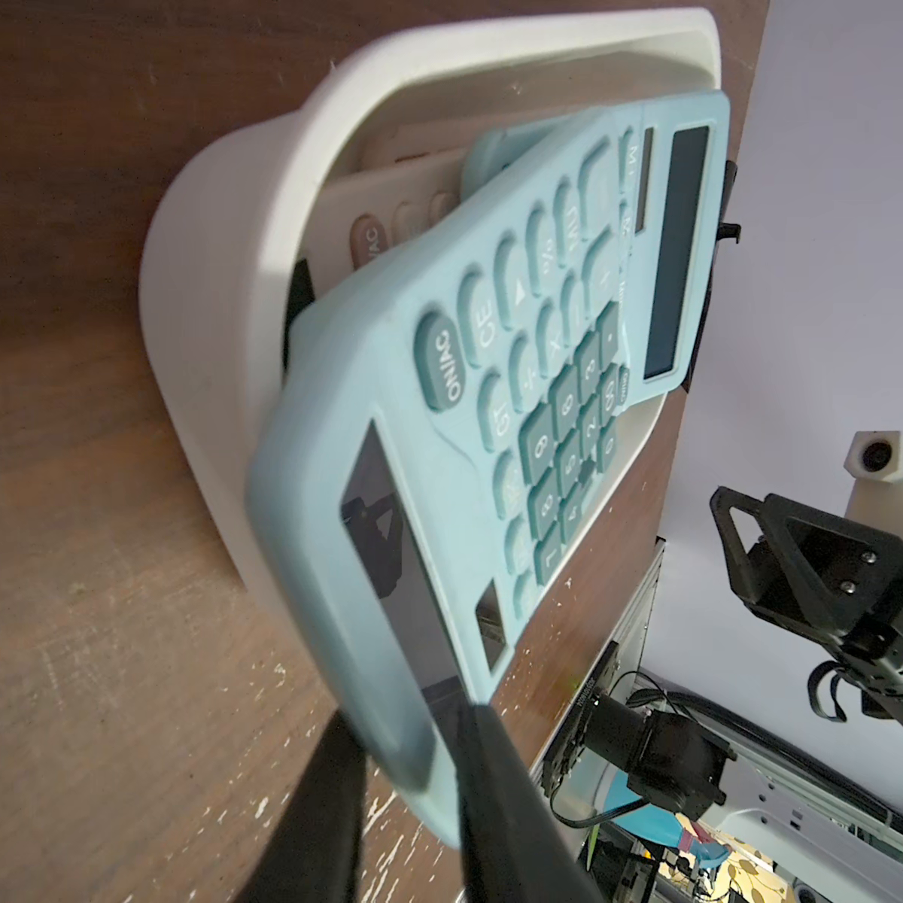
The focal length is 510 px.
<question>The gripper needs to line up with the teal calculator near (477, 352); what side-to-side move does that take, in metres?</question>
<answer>0.014 right</answer>
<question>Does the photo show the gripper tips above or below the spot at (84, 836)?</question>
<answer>above</answer>
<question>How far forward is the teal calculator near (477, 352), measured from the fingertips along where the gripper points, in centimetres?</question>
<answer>3.4</answer>
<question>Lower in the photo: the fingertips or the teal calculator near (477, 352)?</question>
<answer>the fingertips</answer>
